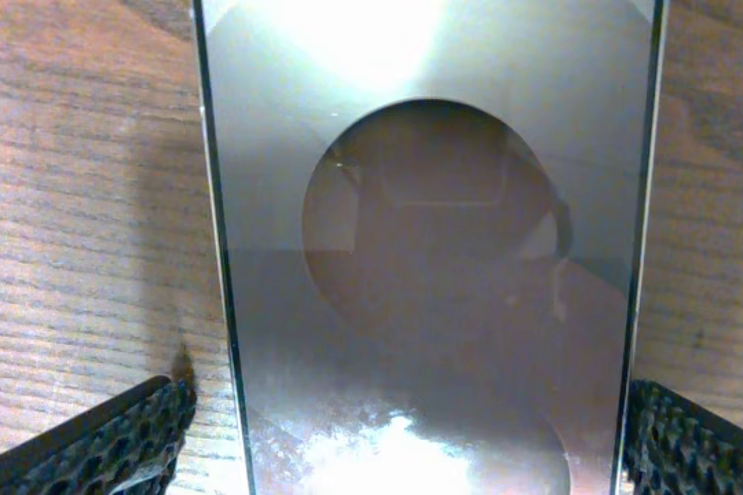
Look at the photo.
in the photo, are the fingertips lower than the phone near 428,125 yes
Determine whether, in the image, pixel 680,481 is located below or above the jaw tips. below
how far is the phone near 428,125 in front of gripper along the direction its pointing 1.4 centimetres
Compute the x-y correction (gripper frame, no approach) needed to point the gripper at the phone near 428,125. right by 0.5 centimetres, then up by 5.6 centimetres
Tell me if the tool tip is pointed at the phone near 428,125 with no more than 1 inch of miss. no
